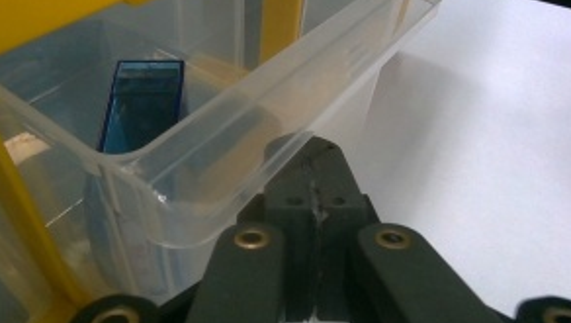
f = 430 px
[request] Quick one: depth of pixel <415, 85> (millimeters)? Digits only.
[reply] 270
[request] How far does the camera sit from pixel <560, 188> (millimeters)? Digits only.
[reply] 220
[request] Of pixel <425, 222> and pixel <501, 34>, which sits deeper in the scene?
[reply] pixel <501, 34>
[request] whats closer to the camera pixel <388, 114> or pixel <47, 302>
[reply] pixel <47, 302>
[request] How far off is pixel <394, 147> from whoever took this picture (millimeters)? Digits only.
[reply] 227
